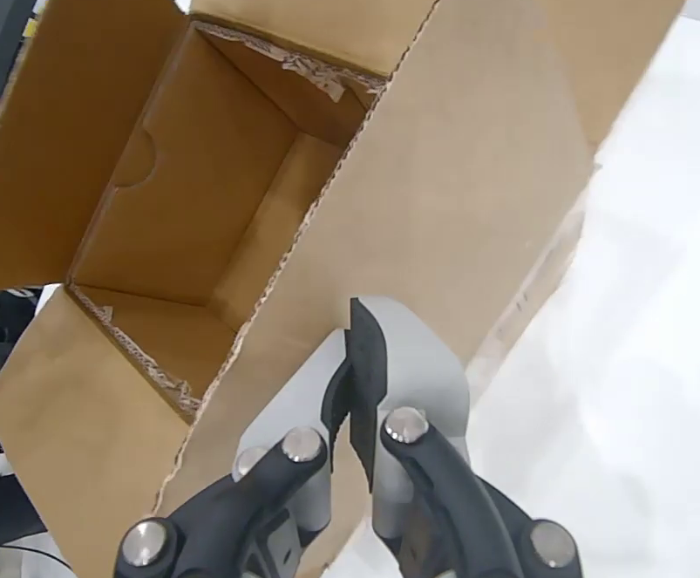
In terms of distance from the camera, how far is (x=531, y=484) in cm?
31.2

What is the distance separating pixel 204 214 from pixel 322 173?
0.120 m

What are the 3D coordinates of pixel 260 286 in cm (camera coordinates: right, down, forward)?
(-9.5, 0.2, 44.3)

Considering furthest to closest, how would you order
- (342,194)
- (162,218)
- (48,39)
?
(162,218)
(48,39)
(342,194)

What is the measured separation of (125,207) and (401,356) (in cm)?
33.4

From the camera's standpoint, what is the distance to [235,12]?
29.0 cm

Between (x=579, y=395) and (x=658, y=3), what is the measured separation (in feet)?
0.825

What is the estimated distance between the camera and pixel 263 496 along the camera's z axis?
0.238 feet

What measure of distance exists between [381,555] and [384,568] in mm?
11

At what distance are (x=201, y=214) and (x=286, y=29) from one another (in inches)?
7.74

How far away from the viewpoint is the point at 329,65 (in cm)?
25.2

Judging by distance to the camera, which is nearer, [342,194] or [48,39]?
[342,194]

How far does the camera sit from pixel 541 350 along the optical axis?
1.059ft

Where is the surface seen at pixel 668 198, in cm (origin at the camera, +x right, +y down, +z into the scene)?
(23.7, -6.7, 29.8)

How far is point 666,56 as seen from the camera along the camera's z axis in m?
0.309

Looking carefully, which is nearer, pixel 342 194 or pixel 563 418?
pixel 342 194

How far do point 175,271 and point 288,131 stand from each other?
0.178 metres

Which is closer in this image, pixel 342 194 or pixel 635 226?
pixel 342 194

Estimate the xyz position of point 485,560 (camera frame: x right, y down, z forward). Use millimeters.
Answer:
(20, 41, 60)

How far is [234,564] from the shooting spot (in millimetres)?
62

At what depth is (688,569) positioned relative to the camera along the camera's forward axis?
25.8 cm

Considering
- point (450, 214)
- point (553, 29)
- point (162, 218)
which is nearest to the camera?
point (450, 214)

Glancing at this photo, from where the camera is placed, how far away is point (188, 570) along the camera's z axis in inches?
2.40
